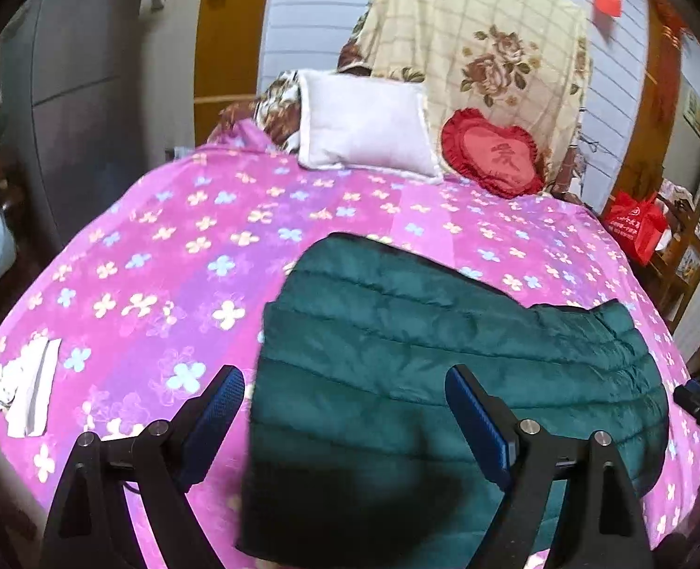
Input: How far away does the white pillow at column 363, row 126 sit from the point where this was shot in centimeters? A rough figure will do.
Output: About 70 centimeters from the camera.
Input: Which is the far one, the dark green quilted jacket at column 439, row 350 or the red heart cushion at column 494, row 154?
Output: The red heart cushion sits farther back.
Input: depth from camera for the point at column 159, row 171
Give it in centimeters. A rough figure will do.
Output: About 51 centimeters.
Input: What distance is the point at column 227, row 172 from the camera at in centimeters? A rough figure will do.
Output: Maybe 57 centimeters.
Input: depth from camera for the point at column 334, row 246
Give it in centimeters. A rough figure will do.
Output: Depth: 25 centimeters.
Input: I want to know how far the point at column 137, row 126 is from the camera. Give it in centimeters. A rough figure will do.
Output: That's 107 centimeters.
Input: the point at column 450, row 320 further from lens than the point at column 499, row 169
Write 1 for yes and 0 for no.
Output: 0
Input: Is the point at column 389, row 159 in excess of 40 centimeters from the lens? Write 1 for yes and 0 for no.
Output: 1
